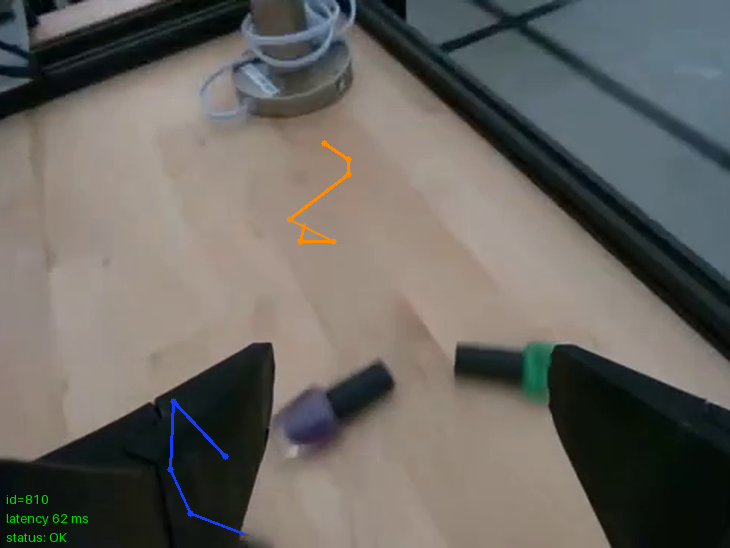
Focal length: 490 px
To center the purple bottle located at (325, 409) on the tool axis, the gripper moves 26 mm left and 80 mm down.
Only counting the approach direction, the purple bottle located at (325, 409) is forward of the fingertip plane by 91 mm.
